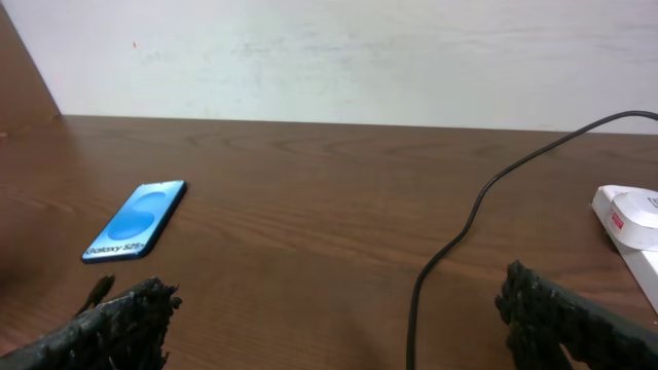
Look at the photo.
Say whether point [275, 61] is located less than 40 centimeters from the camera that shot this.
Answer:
No
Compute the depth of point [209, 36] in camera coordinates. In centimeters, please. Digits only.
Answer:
64.0
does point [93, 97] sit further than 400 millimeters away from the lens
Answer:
Yes
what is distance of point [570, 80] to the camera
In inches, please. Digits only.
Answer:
19.3
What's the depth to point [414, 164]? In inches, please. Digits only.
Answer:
19.1
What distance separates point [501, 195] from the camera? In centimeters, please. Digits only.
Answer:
40.2
